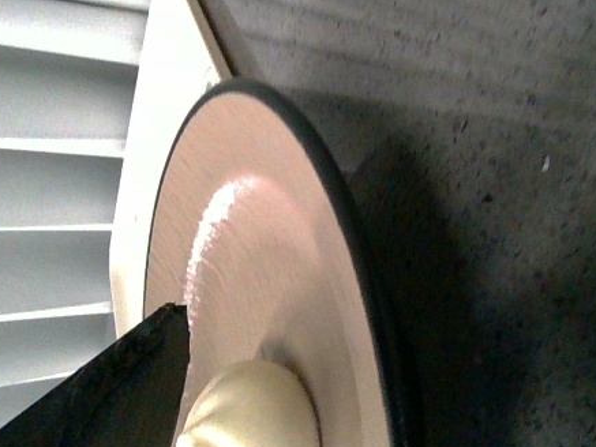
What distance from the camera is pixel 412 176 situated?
0.170m

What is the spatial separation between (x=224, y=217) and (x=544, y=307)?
14.3cm

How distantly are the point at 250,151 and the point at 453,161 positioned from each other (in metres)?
0.068

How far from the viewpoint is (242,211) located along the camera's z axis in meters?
0.221

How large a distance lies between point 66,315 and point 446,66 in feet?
2.346

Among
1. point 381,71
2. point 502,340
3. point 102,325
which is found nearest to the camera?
point 502,340

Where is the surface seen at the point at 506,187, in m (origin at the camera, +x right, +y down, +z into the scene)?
(0.054, -0.009, 0.135)

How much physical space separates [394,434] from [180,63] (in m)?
0.396

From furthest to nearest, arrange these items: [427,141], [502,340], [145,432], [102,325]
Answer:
[102,325], [427,141], [502,340], [145,432]

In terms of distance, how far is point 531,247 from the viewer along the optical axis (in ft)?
0.420

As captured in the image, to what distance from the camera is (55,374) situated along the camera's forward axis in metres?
0.840

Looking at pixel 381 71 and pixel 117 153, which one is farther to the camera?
pixel 117 153

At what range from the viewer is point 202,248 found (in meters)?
0.256

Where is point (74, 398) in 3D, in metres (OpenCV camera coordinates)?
(-0.029, 0.023, 0.075)

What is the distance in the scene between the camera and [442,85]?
158 mm

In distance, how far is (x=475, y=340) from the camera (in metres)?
0.145

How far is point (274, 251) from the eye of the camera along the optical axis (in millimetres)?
209

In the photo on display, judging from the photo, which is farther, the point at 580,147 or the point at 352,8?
the point at 352,8

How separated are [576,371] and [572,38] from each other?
0.248 ft

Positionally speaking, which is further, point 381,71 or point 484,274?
point 381,71

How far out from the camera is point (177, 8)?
428 millimetres

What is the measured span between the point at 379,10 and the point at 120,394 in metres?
0.157

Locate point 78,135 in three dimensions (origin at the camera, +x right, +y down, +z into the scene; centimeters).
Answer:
(-22.1, -8.9, 56.7)
